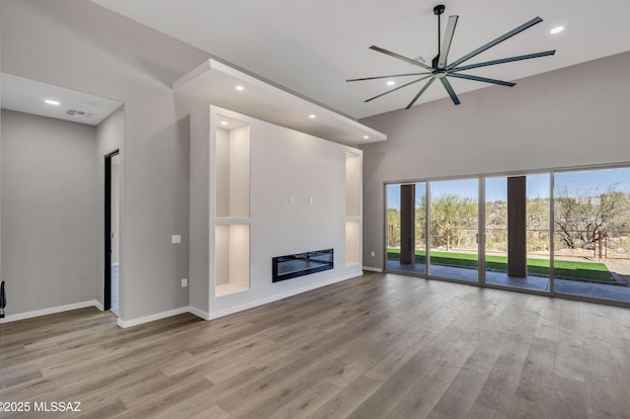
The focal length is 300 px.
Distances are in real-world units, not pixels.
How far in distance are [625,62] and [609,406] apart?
205 inches

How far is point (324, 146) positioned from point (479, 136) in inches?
125

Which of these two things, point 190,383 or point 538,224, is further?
point 538,224

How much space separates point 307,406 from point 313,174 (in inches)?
159

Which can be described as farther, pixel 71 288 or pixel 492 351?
pixel 71 288

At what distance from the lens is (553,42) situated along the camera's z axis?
4299mm

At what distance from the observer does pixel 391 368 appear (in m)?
2.75

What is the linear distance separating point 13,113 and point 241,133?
2947 mm

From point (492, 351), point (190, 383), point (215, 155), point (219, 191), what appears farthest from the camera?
point (219, 191)

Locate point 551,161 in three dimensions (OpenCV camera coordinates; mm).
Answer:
(4240, -860, 5242)

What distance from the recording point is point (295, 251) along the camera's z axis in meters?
5.22

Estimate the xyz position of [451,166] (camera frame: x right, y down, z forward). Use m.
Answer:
(2.95, -0.93, 6.35)

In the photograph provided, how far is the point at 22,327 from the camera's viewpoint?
147 inches

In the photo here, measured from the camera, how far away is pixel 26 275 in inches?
160

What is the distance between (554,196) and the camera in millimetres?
5297

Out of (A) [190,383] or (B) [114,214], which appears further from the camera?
(B) [114,214]

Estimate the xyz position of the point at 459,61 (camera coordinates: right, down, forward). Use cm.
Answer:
(157, -161, 319)

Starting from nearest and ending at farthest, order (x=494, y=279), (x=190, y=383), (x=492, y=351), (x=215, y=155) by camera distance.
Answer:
1. (x=190, y=383)
2. (x=492, y=351)
3. (x=215, y=155)
4. (x=494, y=279)

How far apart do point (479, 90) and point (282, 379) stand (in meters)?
6.32

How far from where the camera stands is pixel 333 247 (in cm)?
608

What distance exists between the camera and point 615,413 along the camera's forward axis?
6.99 feet

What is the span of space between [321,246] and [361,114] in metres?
3.81

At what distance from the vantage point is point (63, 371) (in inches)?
108
